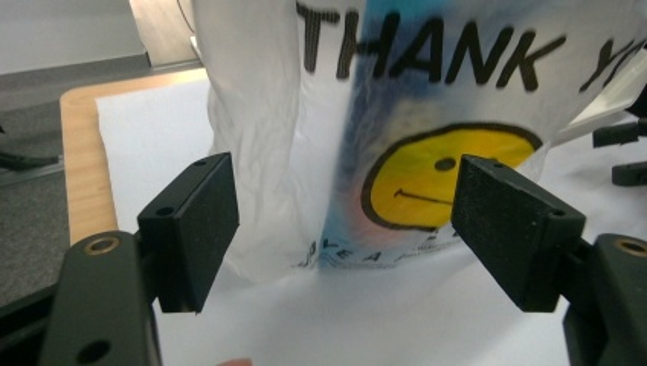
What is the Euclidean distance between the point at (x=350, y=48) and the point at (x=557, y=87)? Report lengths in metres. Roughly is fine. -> 0.11
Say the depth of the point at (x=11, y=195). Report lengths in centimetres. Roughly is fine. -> 101
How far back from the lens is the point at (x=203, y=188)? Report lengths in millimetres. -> 87
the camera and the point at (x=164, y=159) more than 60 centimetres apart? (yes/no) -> no
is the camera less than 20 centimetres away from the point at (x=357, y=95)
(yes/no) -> yes
